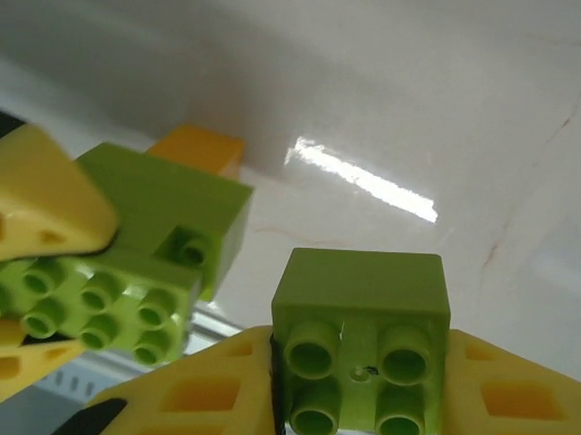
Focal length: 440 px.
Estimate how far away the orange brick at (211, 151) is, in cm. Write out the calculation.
Physical size ≈ 3.6 cm
Edge pixels: (162, 138), (241, 159)
Size in the image = √((241 − 162)² + (159 − 138)²) = 82 px
Distance from the camera = focal length × physical size ÷ size in the image = 440 × 3.6 ÷ 82 = 19.3 cm
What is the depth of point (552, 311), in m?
0.245
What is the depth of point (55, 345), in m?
0.132
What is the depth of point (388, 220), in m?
0.227
